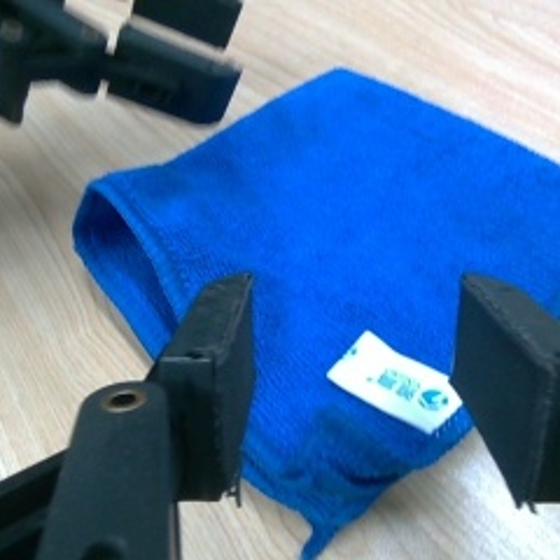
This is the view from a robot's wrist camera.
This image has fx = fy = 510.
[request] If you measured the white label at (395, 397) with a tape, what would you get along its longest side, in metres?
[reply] 0.034 metres
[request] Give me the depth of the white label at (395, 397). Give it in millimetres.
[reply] 139 millimetres
